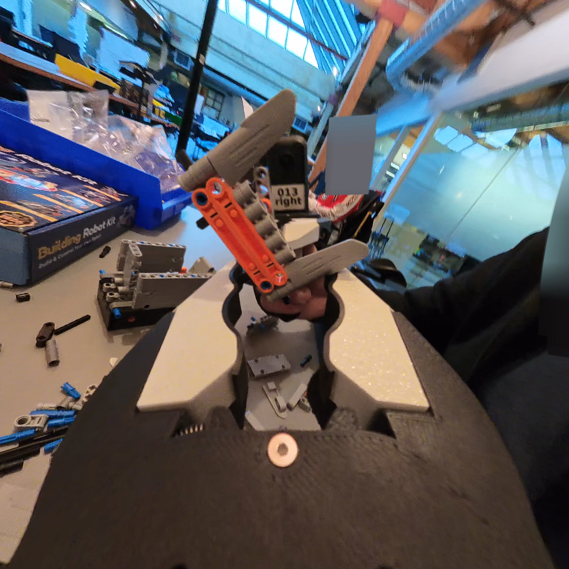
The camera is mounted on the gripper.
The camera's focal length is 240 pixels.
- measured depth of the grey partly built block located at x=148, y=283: 22.7 centimetres
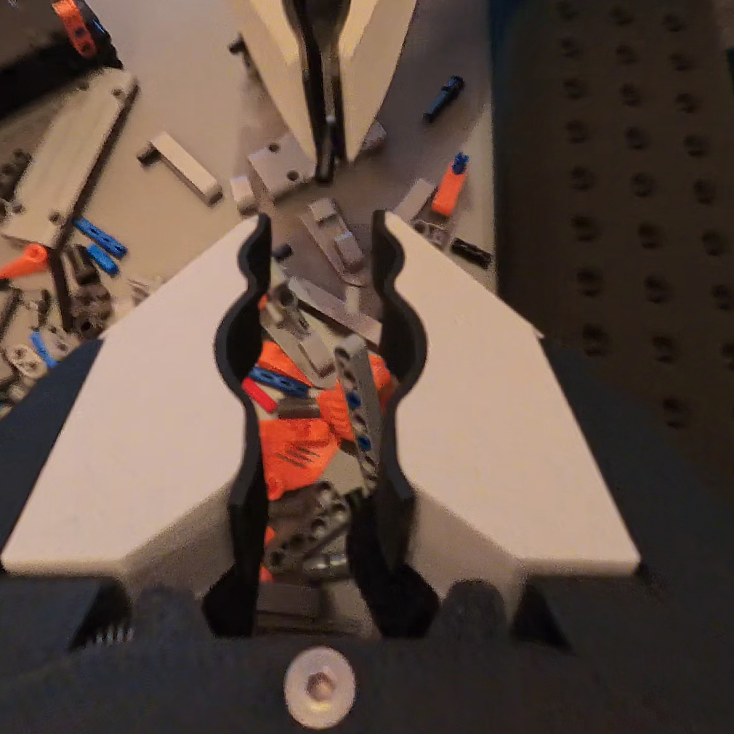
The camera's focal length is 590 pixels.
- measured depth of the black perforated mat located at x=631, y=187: 22.2 centimetres
